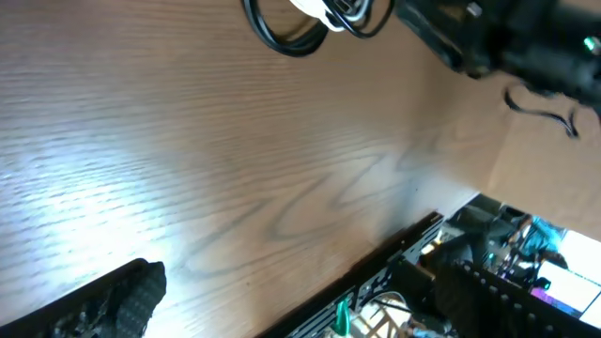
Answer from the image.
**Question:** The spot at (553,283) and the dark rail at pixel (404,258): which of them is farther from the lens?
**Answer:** The spot at (553,283).

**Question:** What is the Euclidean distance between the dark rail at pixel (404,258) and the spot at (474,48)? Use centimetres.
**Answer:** ~41.6 centimetres.

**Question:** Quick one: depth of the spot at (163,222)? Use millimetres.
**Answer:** ~226 millimetres.

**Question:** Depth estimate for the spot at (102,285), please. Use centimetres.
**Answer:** ~7.2 centimetres.

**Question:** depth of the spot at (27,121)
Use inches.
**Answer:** ~6.0 inches.

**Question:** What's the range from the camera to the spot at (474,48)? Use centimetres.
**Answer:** ~21.1 centimetres.

